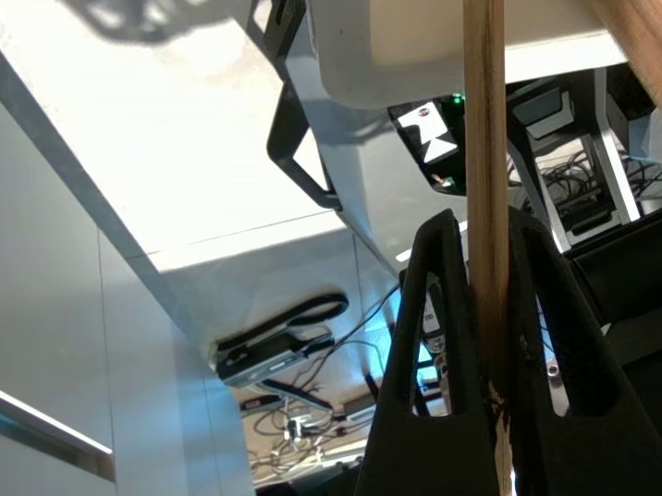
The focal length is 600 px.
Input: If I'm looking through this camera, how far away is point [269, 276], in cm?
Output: 122.4 cm
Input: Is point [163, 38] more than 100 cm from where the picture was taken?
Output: nope
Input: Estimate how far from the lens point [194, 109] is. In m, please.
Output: 0.855 m
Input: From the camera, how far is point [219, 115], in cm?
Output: 87.1 cm
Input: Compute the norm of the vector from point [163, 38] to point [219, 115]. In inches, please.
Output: 5.5 in
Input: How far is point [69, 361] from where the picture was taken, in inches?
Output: 27.3 in
